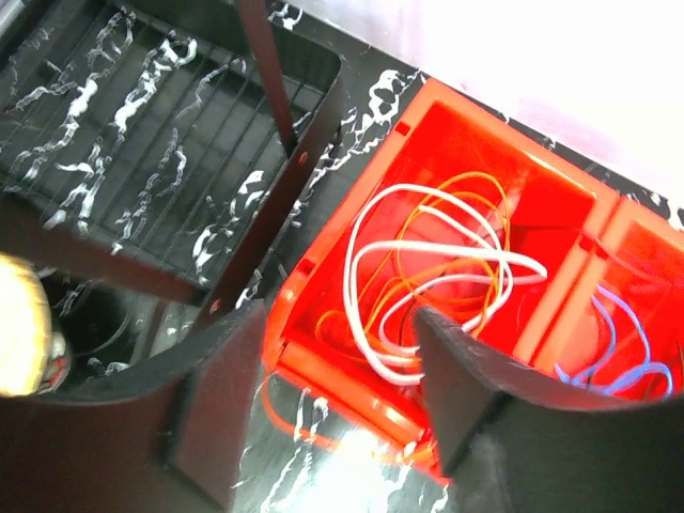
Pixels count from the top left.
<question>What's the camera's distance to the spot at (576, 283), in meters?</question>
<answer>0.209 m</answer>
<question>i need the depth for the spot at (37, 249)
(in meters)</question>
<answer>0.102 m</answer>
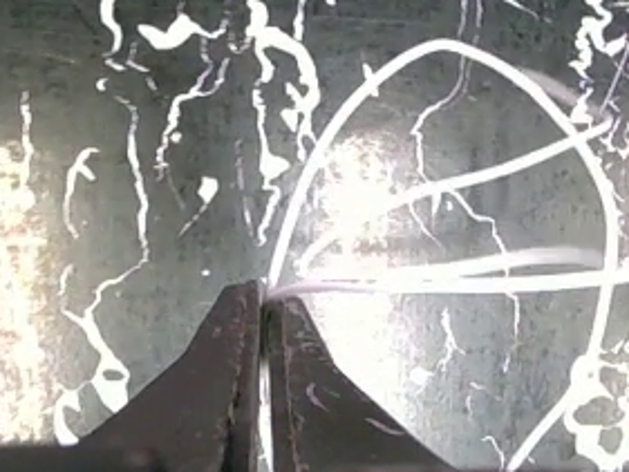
<question>What's the camera's distance to the spot at (448, 435), in meters?</question>
<answer>0.088 m</answer>
<question>i need the depth for the spot at (538, 233)
(in meters)</question>
<answer>0.280 m</answer>
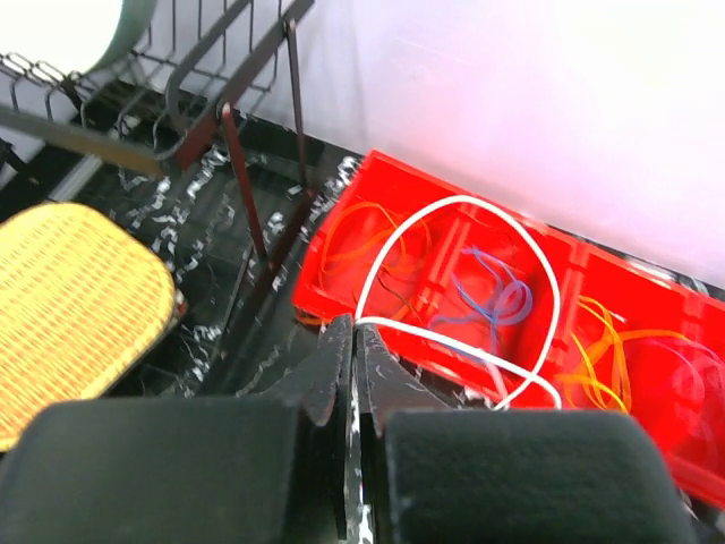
<question>What's the camera's distance to the spot at (101, 256), in meters?</question>
<answer>0.417 m</answer>
<question>i need the depth for the spot at (163, 194)
(in meters)</question>
<answer>0.509 m</answer>
